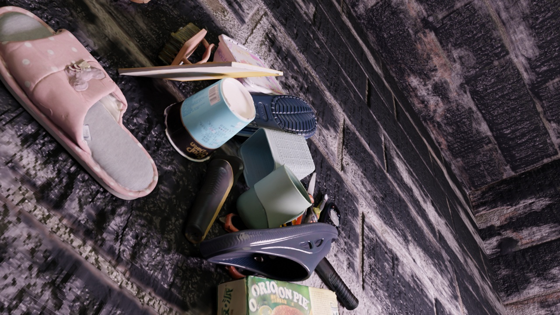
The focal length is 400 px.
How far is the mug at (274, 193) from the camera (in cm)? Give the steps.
Edges: (243, 223), (301, 183)
Actual span parallel to the image plane ≈ 12.0 cm
Span in pixels = √((301 - 243)² + (223 - 183)²) = 70 px
Distance from the camera = focal length × actual span / span in pixels = 400 × 12.0 / 70 = 68.6 cm
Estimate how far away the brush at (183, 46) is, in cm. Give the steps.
Edges: (162, 47), (214, 47)
Actual span parallel to the image plane ≈ 9.4 cm
Span in pixels = 214 - 162 = 52 px
Distance from the camera = focal length × actual span / span in pixels = 400 × 9.4 / 52 = 72.3 cm
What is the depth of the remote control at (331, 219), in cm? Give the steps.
Edges: (326, 202), (338, 236)
Actual span parallel to the image plane ≈ 8.2 cm
Span in pixels = √((338 - 326)² + (236 - 202)²) = 36 px
Distance from the camera = focal length × actual span / span in pixels = 400 × 8.2 / 36 = 91.1 cm
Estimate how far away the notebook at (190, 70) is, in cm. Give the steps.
Edges: (121, 74), (261, 67)
Actual span parallel to the image plane ≈ 21.6 cm
Span in pixels = √((261 - 121)² + (74 - 67)²) = 140 px
Distance from the camera = focal length × actual span / span in pixels = 400 × 21.6 / 140 = 61.7 cm
